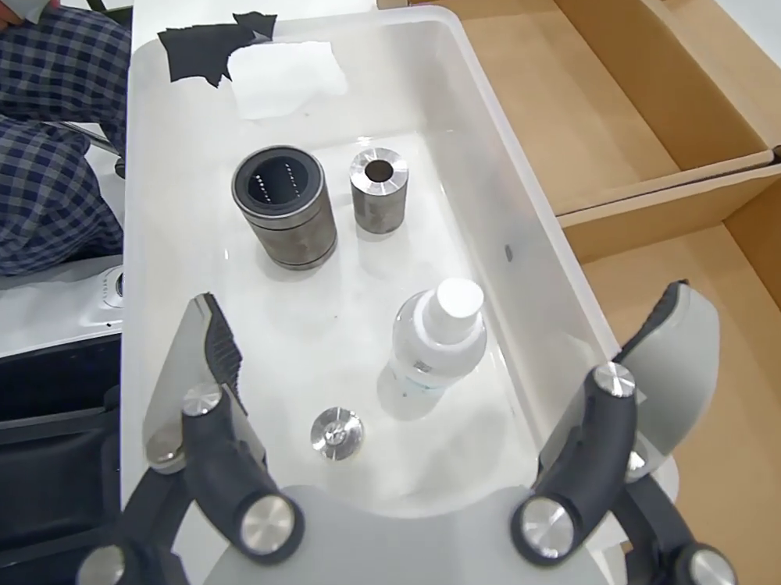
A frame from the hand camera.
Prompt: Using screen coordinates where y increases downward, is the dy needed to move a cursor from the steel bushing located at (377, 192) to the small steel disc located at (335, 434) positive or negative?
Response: Positive

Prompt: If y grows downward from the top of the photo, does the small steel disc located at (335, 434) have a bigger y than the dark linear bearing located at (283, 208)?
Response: Yes

